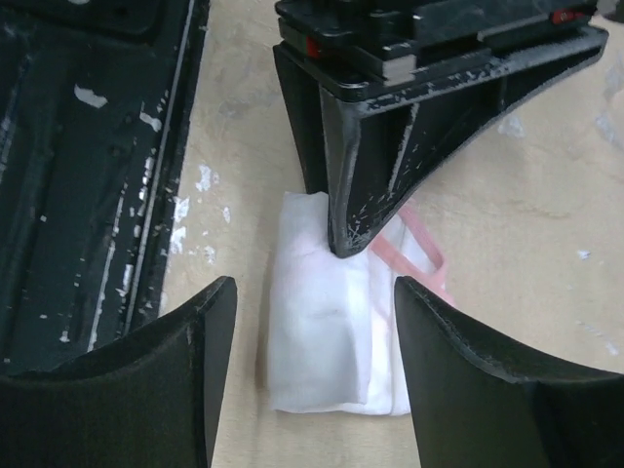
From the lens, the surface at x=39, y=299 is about 0.175 m away.
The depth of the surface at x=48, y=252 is 0.180 m.
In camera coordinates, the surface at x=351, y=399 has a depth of 0.186 m.
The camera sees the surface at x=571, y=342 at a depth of 0.226 m.
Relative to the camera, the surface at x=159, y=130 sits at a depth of 0.203 m.
